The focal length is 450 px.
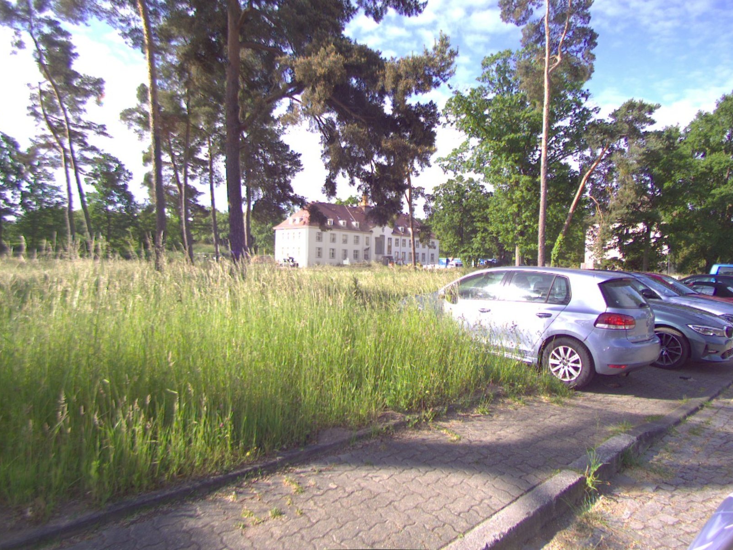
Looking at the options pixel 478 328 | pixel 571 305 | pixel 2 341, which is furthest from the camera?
pixel 571 305

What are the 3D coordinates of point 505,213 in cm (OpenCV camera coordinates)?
(1685, -712, 5460)

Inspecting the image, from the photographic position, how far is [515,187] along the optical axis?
171 ft

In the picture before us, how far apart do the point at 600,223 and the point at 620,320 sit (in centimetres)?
5147

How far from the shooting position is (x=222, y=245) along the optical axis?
74.2 m

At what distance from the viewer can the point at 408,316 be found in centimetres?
534

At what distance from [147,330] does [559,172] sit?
56.3m

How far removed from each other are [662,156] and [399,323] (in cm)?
6475

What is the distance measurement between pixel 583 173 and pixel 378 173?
48.3 meters

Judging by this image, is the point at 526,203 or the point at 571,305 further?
the point at 526,203

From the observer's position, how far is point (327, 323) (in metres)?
4.75

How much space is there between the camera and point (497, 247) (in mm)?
77301

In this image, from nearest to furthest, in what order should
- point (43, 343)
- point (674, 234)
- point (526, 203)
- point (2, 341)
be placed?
point (43, 343) → point (2, 341) → point (526, 203) → point (674, 234)

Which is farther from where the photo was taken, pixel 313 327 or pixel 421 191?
pixel 421 191

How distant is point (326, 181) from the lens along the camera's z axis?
45.8 ft

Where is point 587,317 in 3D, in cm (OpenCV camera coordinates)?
(269, 50, 548)

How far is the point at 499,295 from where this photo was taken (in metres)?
6.42

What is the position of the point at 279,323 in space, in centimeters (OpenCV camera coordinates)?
(-82, 44, 433)

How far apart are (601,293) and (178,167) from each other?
4668 centimetres

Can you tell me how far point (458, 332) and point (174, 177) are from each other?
164 feet

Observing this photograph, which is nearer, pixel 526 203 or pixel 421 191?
pixel 526 203

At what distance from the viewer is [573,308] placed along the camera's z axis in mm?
5631

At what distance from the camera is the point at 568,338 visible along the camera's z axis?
18.3ft
